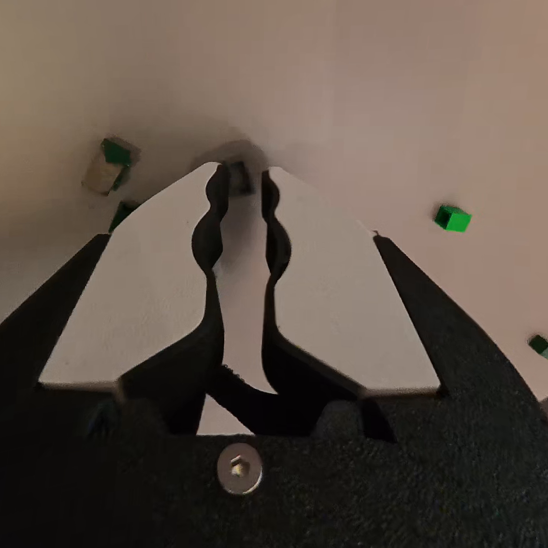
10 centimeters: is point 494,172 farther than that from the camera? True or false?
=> True
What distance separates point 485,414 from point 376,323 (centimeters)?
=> 2.1 centimeters
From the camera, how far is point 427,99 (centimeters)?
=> 14.3 centimeters
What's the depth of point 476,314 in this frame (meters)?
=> 0.216 meters
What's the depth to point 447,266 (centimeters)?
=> 19.3 centimeters
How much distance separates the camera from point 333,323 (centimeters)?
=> 7.7 centimeters
